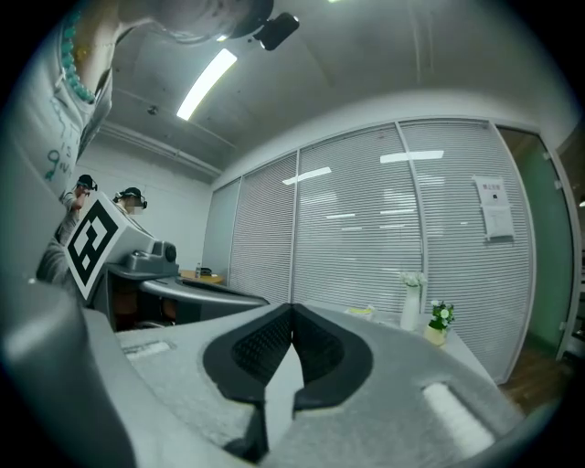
distance from the surface at x=214, y=262 to the surface at x=330, y=235? A rough figure will do.

1975 mm

i need the depth for the surface at x=330, y=235
A rough figure will do.

1187 mm

Is the surface at x=408, y=203 less than 1400 mm away from where the picture was taken? Write 1 for yes and 0 for no.

1

